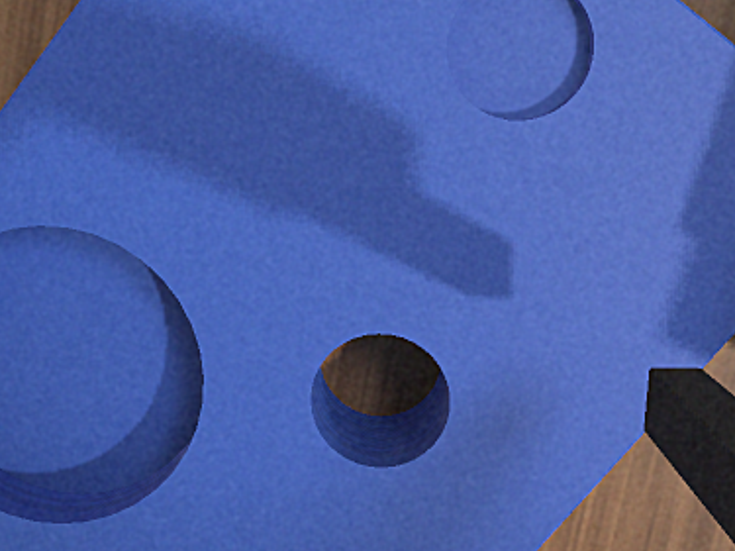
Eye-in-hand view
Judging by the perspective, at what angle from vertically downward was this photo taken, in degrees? approx. 13°
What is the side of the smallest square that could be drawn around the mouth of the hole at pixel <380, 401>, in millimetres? approx. 24 millimetres
